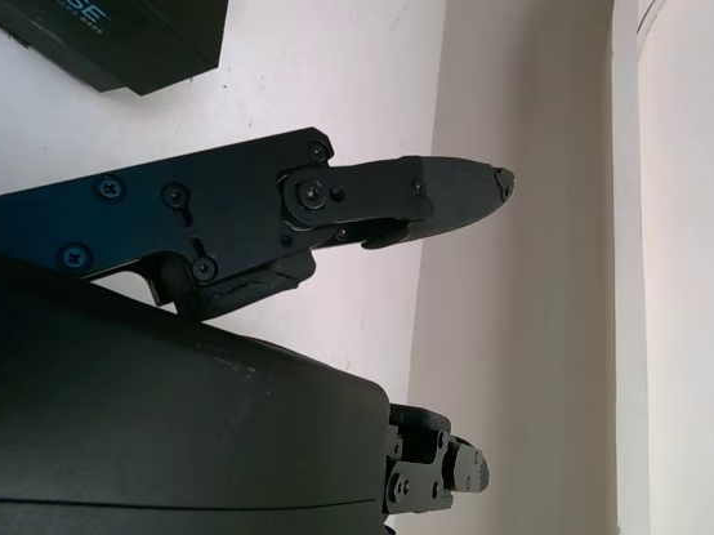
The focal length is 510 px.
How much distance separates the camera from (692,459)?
434 millimetres

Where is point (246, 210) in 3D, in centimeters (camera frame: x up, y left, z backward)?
(0.9, 1.8, -8.3)

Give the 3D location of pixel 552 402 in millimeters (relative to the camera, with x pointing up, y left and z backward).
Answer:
(-123, -177, -462)

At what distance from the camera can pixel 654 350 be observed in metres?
0.46

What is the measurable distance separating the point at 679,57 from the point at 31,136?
0.59 m

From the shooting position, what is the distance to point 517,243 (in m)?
0.51

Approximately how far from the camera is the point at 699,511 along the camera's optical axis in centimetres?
42.3

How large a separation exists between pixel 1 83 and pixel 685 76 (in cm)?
58.6

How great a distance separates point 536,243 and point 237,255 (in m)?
0.47

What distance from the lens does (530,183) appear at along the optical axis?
20.61 inches

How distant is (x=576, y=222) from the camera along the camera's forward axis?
0.49m

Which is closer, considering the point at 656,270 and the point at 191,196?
the point at 191,196

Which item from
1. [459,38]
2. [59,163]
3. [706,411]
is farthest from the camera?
[459,38]

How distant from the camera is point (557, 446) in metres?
0.45

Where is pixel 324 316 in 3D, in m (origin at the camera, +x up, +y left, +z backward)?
(-0.037, 0.025, -0.383)

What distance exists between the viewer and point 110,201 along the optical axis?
0.233 feet

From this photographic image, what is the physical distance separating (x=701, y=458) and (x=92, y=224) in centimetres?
51.7

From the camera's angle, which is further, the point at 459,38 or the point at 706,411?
the point at 459,38

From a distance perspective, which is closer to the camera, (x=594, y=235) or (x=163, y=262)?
(x=163, y=262)

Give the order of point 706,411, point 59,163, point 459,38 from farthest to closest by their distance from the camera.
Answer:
point 459,38 > point 706,411 > point 59,163

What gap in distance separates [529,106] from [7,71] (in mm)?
496

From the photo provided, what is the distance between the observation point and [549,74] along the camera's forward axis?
1.798ft

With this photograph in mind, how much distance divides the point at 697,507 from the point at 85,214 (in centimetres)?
52.0
